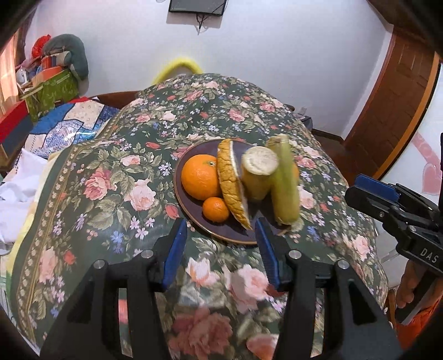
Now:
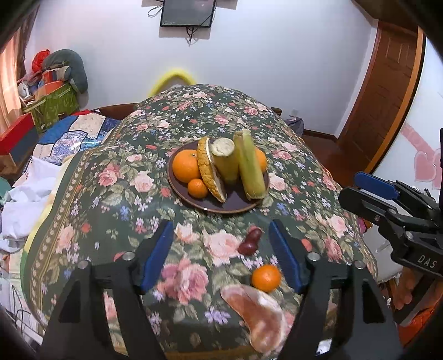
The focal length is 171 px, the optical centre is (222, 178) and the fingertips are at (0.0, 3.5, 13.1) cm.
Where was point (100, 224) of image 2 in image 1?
[87, 256]
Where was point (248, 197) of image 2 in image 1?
[278, 222]
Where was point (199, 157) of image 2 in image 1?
[220, 169]
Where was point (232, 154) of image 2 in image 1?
[273, 172]
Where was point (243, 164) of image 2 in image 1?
[278, 182]
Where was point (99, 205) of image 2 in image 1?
[84, 228]
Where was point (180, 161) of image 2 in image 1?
[193, 171]
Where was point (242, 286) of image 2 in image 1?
[273, 337]
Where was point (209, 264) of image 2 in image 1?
[232, 312]
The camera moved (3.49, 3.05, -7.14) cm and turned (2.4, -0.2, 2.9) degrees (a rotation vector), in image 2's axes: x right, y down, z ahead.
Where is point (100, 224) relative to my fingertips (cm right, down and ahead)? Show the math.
In image 1: (87, 256)
Lens distortion: too large to triangulate
Depth by eye: about 19.2 cm
Right of the camera: about -17.3 cm
Down from the camera: about 6.6 cm
From the fingertips = (right, down, depth) - fingertips = (-17.3, 6.6, 19.2) - (0.0, 3.5, 13.1) = (-17.3, 3.1, 6.1) cm
Between the fingers? no
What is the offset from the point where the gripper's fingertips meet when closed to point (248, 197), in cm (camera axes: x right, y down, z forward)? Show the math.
In image 1: (278, 222)
Lens distortion: too large to triangulate
Depth by eye: about 27.7 cm
Right of the camera: about 4.3 cm
Down from the camera: about 3.2 cm
From the fingertips = (right, down, depth) - fingertips = (4.3, 3.2, 27.7) - (0.0, 3.5, 13.1) = (4.3, -0.3, 14.6) cm
Between the fingers? no
